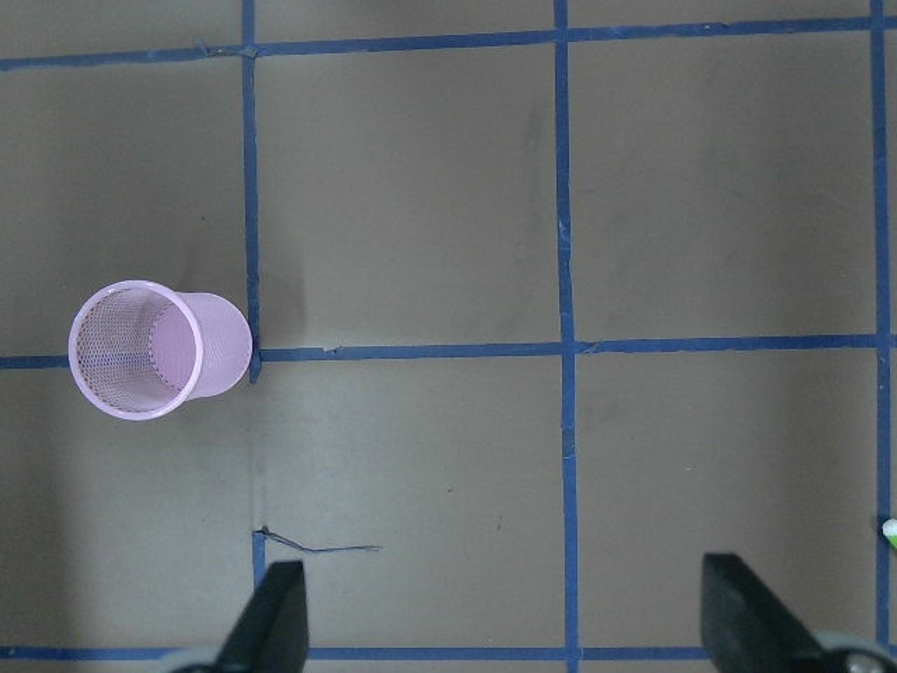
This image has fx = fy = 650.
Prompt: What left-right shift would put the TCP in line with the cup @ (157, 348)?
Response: Looks like 246mm to the left.

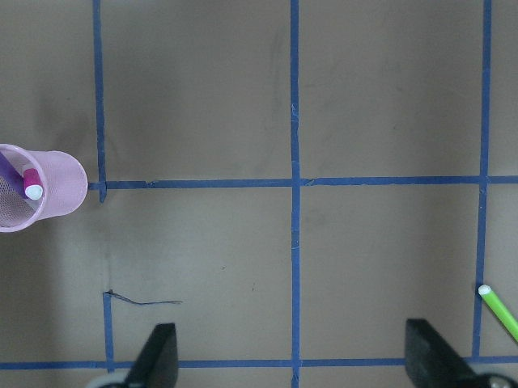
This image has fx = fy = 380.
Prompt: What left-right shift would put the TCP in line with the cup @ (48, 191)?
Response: Looks like 220mm to the left.

